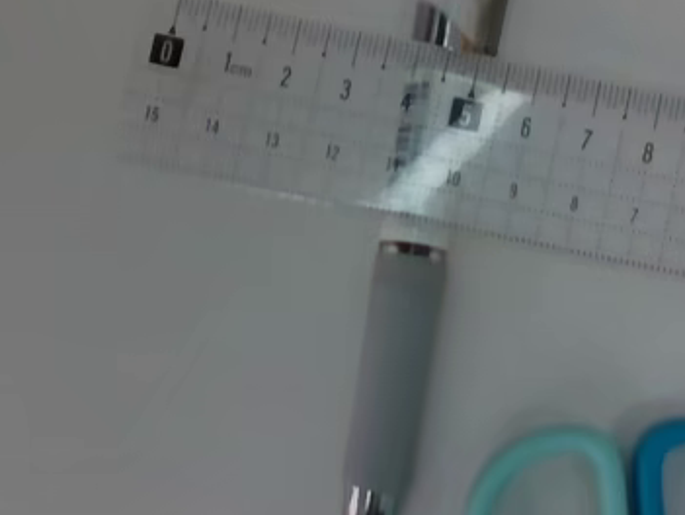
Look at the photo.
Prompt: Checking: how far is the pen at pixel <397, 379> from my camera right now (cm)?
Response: about 19.5 cm

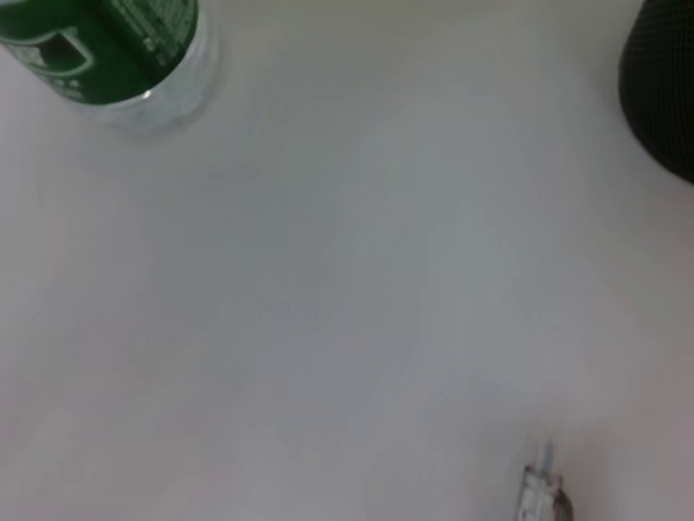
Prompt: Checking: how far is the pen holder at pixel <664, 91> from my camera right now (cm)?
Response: about 18.1 cm

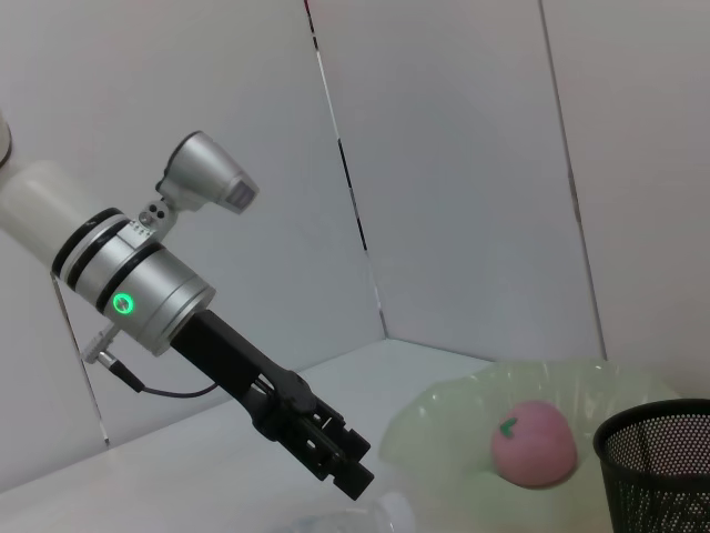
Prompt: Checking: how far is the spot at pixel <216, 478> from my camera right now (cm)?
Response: about 65.6 cm

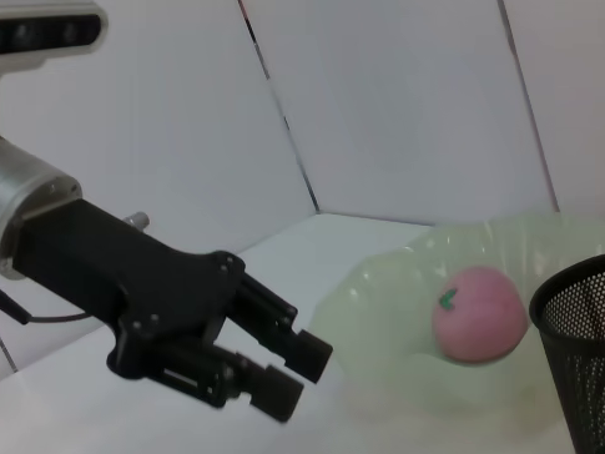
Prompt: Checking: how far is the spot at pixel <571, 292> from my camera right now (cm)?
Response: about 35.1 cm

